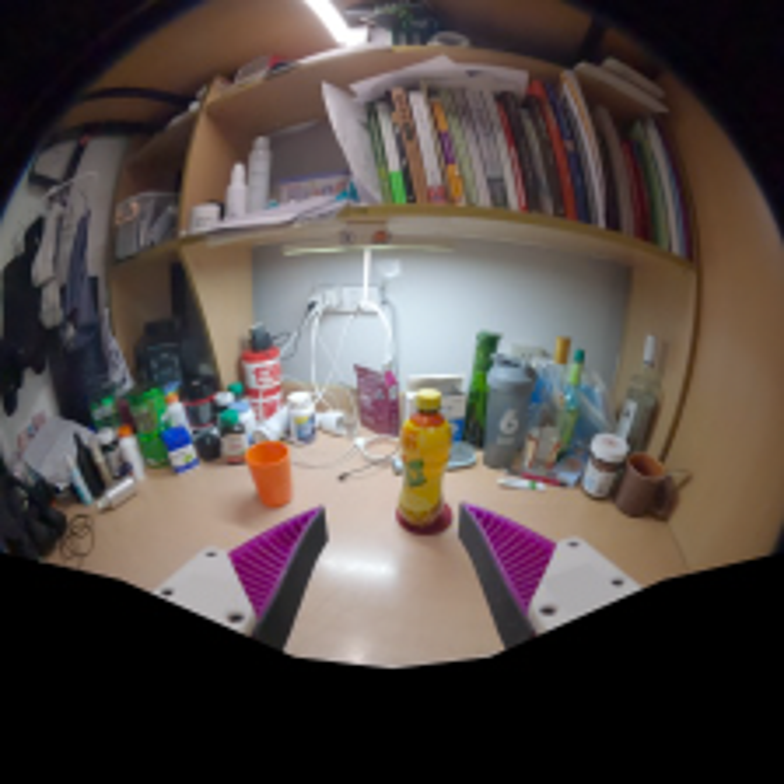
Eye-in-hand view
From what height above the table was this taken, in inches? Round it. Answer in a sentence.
The camera is at 14 inches.
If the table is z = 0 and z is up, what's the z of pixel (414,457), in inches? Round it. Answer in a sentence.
It's 5 inches up.
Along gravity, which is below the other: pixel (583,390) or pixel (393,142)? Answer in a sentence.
It's pixel (583,390).
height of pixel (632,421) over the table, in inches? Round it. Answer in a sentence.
Its height is 5 inches.
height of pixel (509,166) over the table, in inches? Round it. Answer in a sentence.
It's 22 inches up.
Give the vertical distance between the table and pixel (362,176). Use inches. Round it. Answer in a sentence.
Its height is 21 inches.
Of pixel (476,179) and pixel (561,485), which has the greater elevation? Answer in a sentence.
Pixel (476,179) is higher.
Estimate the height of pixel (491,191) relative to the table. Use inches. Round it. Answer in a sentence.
It's 20 inches up.
